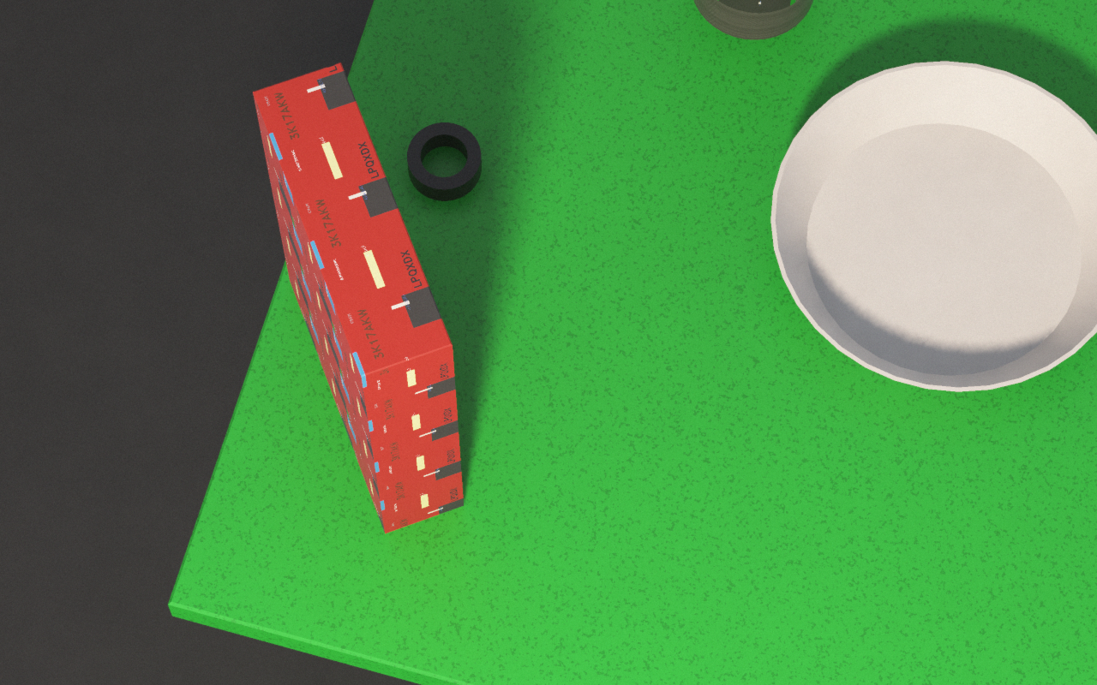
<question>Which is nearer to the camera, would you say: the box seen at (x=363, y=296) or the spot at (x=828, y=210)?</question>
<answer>the box seen at (x=363, y=296)</answer>
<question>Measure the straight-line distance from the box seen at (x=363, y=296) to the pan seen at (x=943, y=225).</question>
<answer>1.6 feet</answer>
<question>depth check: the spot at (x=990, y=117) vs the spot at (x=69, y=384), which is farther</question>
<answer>the spot at (x=69, y=384)</answer>
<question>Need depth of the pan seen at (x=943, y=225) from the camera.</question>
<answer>6.8 feet</answer>
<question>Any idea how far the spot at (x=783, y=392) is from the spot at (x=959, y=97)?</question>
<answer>0.8 feet</answer>
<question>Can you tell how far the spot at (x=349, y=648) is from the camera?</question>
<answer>6.4 feet</answer>
